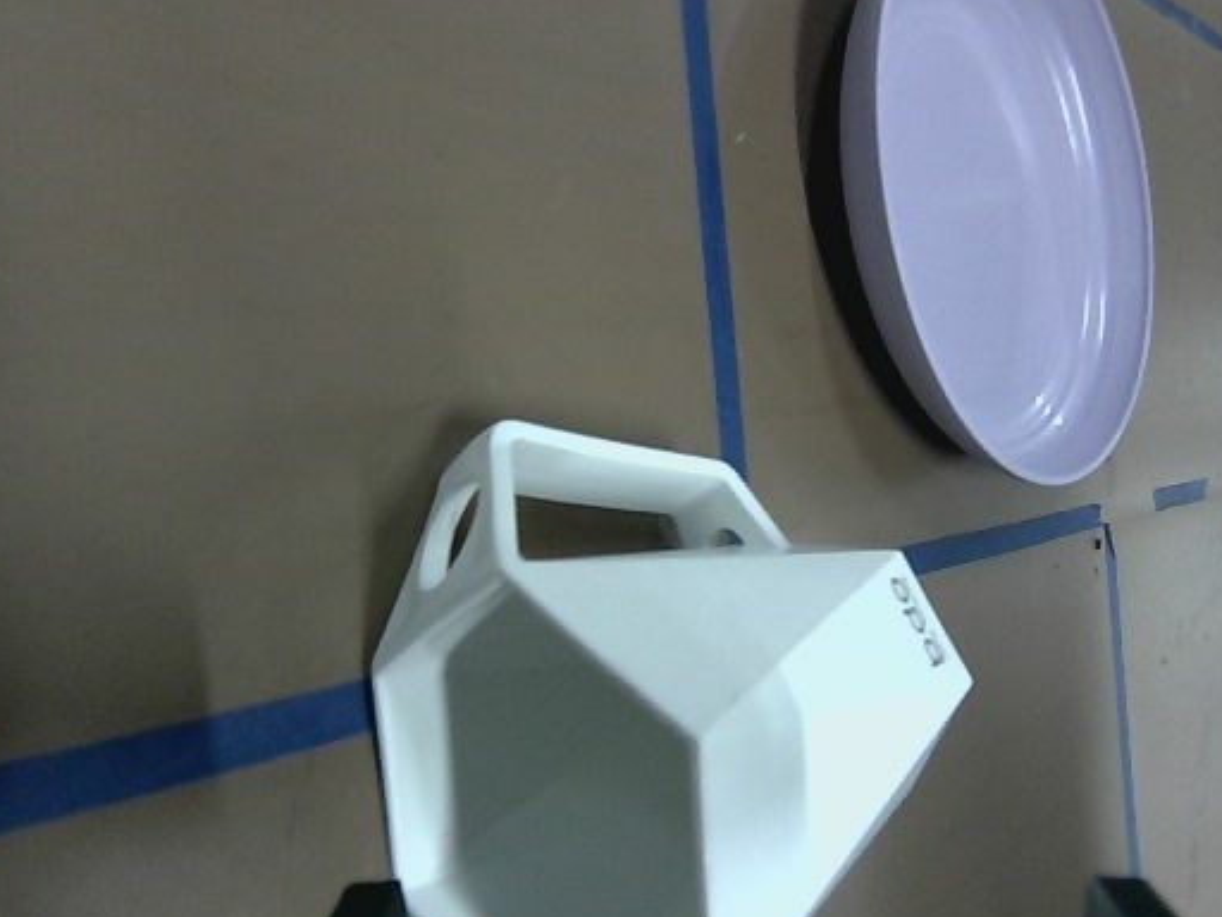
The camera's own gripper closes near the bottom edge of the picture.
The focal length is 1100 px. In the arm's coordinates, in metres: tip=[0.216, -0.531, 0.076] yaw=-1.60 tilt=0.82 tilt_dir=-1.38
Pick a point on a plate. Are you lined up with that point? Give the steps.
Plate: at (989, 134)
Where the gripper would land if lowered vertically: (732, 888)
Gap right in the image ≈ 0.226 m
Gap up in the image ≈ 0.196 m
Image right, in the arm's axes = (cos(yaw), sin(yaw)) = (cos(-1.60), sin(-1.60)) = (-0.029, -1.000)
Image up, in the arm's axes = (-sin(yaw), cos(yaw)) = (1.000, -0.029)
Move = gap right × image right + gap up × image up = 0.226 × (-0.029, -1.000) + 0.196 × (1.000, -0.029) = (0.189, -0.232) m
Target = tip + move = (0.216, -0.531) + (0.189, -0.232) = (0.405, -0.763) m
Distance to move = √(0.189² + (-0.232)²) = 0.299 m
Lined up (within 0.02 m)? 0.299 ≥ 0.02, so no
